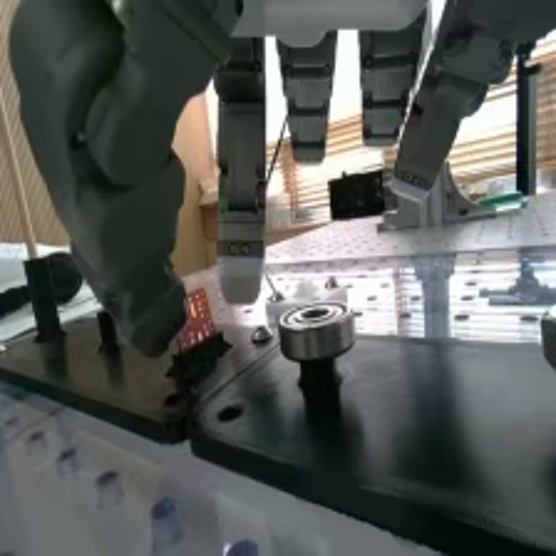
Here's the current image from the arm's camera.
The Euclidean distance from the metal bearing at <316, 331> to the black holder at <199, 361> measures 0.059 meters.
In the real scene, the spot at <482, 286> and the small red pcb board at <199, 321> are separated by 0.152 meters, point to point.
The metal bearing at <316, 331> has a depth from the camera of 0.098 meters.
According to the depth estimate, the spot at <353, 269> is 0.287 meters from the camera.
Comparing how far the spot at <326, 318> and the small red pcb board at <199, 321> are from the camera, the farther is the small red pcb board at <199, 321>.
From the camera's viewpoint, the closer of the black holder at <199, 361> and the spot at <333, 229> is the black holder at <199, 361>.
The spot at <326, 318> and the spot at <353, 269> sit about 0.190 meters from each other.
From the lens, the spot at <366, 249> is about 0.374 meters away.
